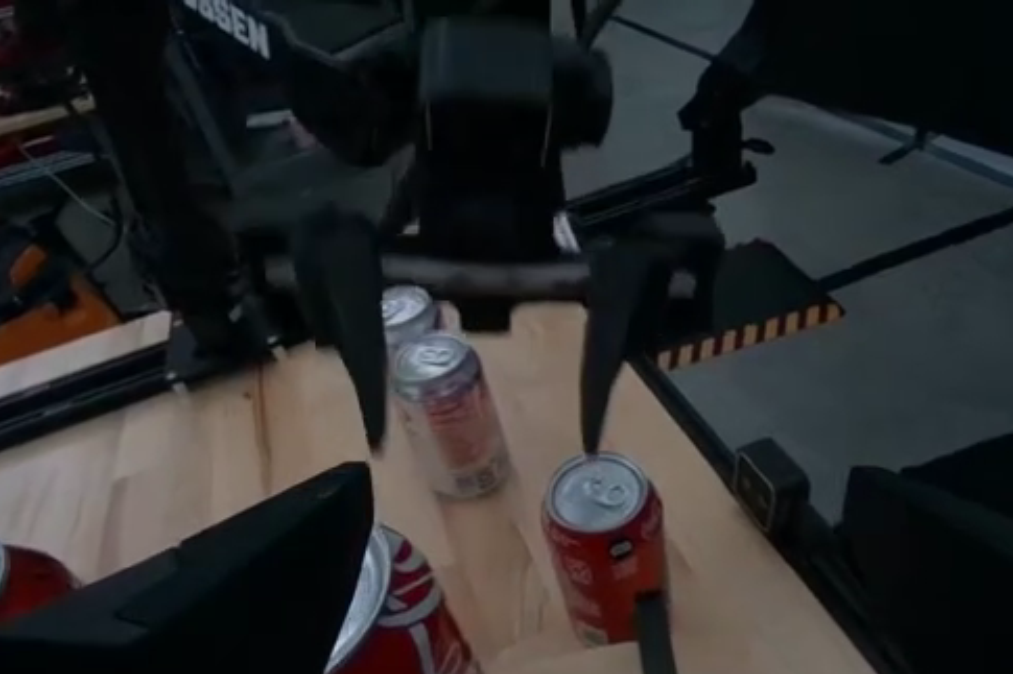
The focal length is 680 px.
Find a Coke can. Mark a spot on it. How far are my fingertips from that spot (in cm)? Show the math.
Where the fingertips would meet: pixel (616, 499), depth ≈ 11.0 cm
Coke can: pixel (450, 418), depth ≈ 47.3 cm
Forward = object depth − fingertip depth = 47.3 − 11.0 = 36.3 cm
Right of the fingertips ≈ -8.2 cm
Down from the fingertips ≈ 0.7 cm
Distance = √(forward² + right² + down²) = √(36.3² + (-8.2)² + 0.7²) = 37.2 cm
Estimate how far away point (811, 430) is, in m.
1.602
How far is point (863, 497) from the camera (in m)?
0.103
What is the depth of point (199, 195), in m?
0.600
